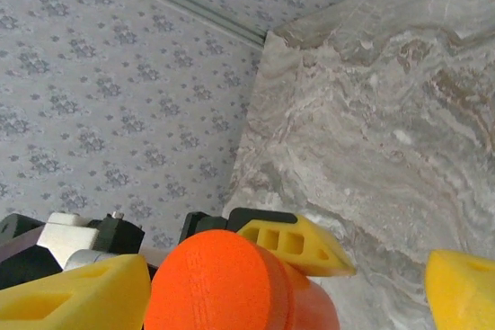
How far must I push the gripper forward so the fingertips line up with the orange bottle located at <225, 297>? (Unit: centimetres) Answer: 1.1
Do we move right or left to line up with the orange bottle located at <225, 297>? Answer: left
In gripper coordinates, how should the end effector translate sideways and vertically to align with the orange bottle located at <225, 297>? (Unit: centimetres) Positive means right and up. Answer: [-2.0, -2.4]
